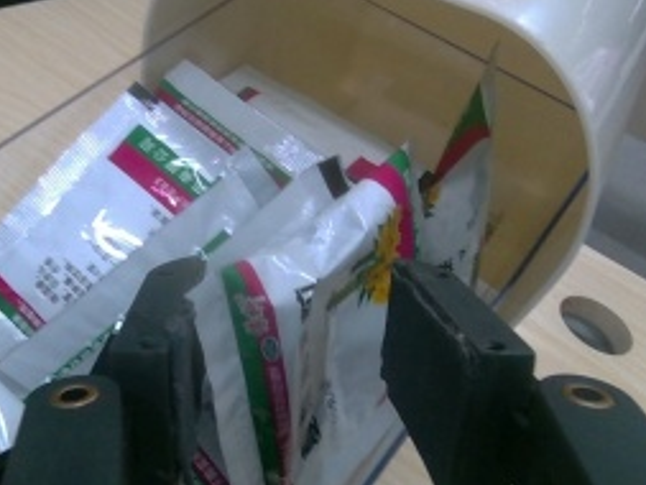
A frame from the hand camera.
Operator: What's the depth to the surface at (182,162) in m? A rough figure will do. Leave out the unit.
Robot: 0.15
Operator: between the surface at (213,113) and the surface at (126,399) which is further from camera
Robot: surface at (213,113)
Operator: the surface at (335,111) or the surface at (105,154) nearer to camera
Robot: surface at (105,154)
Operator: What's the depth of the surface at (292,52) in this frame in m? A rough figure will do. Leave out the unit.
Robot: 0.21
